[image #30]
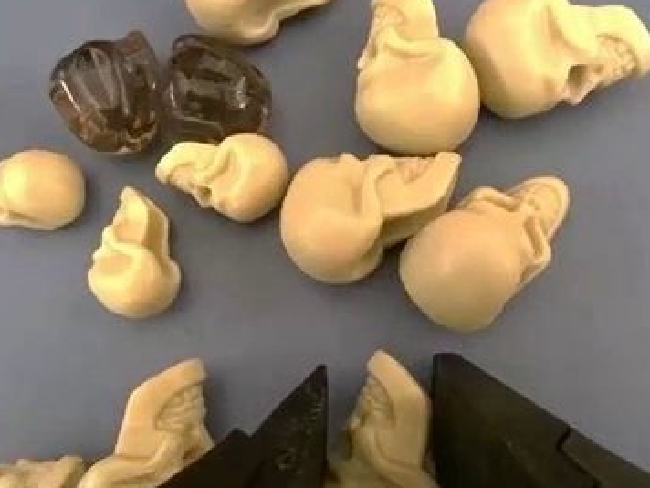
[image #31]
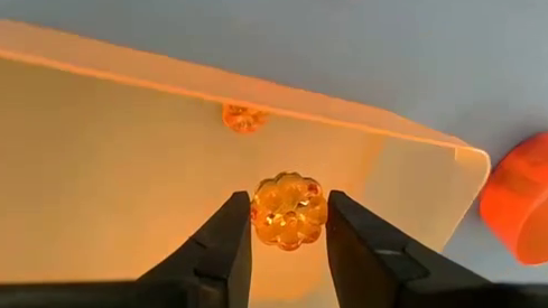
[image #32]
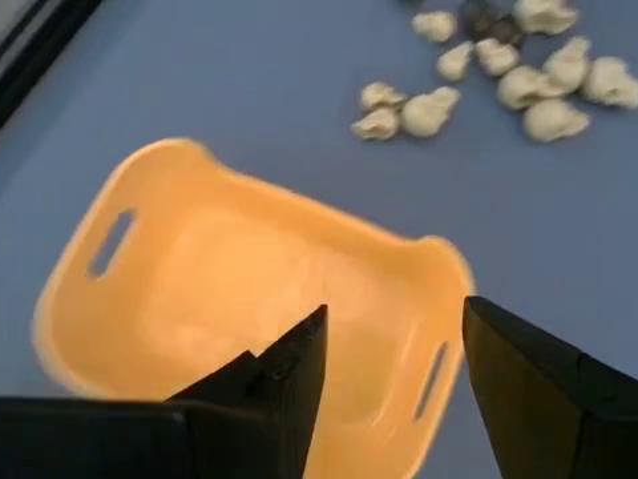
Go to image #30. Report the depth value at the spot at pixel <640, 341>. 4.2 inches
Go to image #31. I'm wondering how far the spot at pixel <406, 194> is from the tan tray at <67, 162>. 7.7 inches
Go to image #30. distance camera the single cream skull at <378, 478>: 3.7 inches
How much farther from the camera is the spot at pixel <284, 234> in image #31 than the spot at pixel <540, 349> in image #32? 1.1 inches
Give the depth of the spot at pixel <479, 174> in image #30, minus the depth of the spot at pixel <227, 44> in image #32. -5.9 inches
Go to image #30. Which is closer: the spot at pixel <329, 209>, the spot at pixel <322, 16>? the spot at pixel <329, 209>
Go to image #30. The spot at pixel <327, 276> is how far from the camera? 4.1 inches
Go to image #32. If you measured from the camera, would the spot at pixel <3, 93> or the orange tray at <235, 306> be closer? the orange tray at <235, 306>
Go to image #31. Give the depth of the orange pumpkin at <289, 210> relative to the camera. 3.9 inches
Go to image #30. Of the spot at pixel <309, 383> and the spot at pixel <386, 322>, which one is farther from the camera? the spot at pixel <386, 322>
